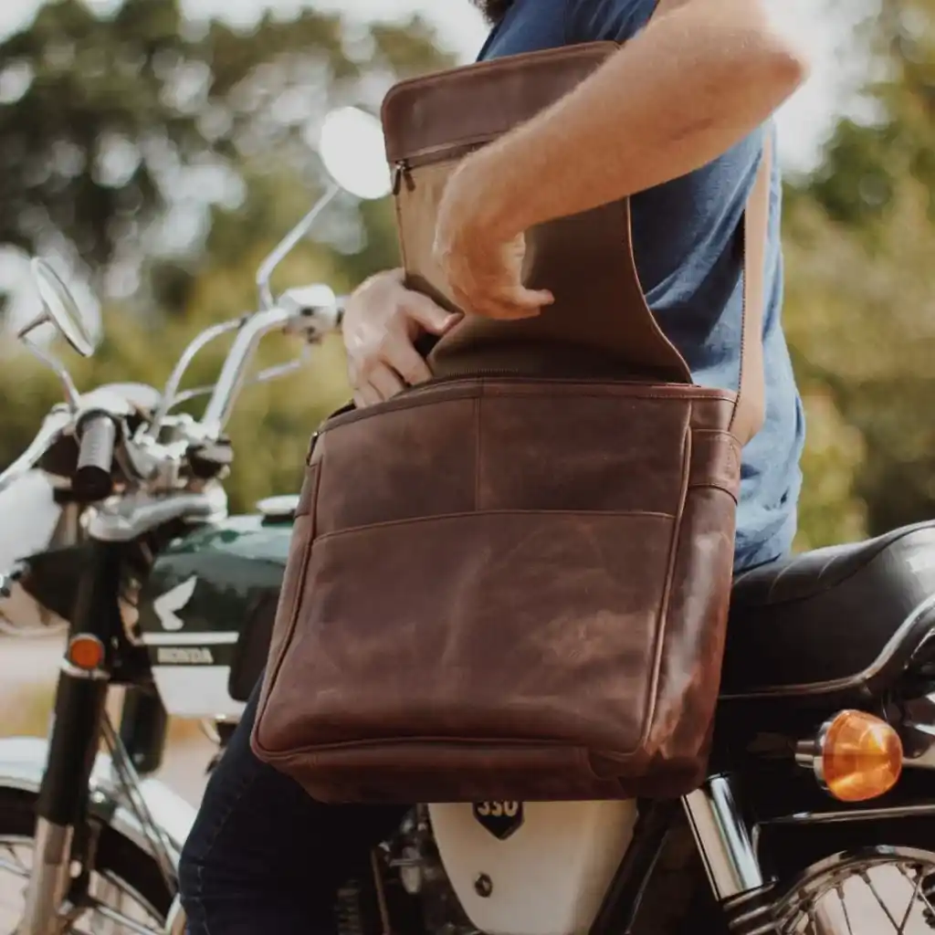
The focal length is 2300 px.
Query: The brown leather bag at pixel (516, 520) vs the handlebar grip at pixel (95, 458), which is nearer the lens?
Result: It's the brown leather bag.
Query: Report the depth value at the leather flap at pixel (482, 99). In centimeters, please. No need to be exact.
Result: Roughly 194 centimeters from the viewpoint.
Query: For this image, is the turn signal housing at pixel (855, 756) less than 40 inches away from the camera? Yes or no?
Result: no
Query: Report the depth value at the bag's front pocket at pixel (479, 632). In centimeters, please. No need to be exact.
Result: Close to 188 centimeters.
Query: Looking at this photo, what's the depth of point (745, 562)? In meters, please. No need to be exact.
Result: About 2.07 meters from the camera.
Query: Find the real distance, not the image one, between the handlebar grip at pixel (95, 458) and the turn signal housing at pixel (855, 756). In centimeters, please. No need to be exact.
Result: Close to 109 centimeters.
